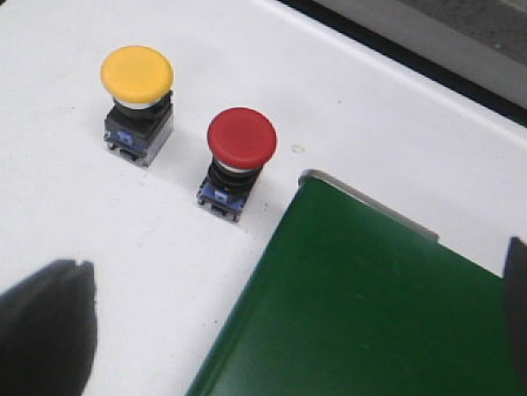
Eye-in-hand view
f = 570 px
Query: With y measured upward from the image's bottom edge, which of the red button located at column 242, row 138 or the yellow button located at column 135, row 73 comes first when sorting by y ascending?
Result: the red button
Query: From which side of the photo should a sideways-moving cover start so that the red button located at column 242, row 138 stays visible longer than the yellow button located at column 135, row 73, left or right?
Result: left
